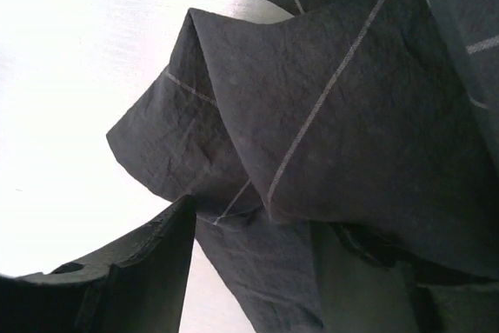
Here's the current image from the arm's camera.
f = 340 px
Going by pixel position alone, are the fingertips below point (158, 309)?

No.

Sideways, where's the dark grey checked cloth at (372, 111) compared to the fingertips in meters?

The arm's lateral step to align the jaws with the dark grey checked cloth at (372, 111) is 0.037 meters right.

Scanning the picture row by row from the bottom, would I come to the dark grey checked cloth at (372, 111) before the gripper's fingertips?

No.

